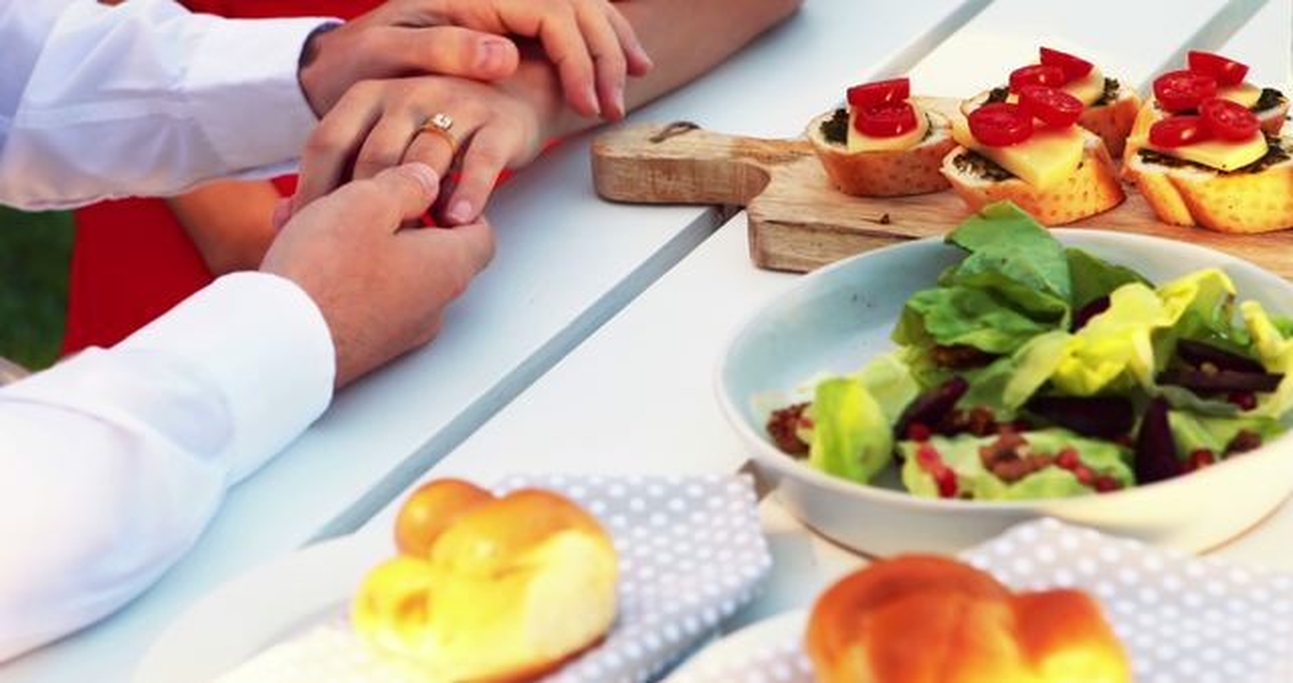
the toasted bread slice located at [1031, 199] length estimate: 74 mm
the toasted bread slice located at [1031, 199] to the sliced cheese located at [1031, 152] dist: 20 mm
the sliced cheese located at [1031, 152] actual length: 53 mm
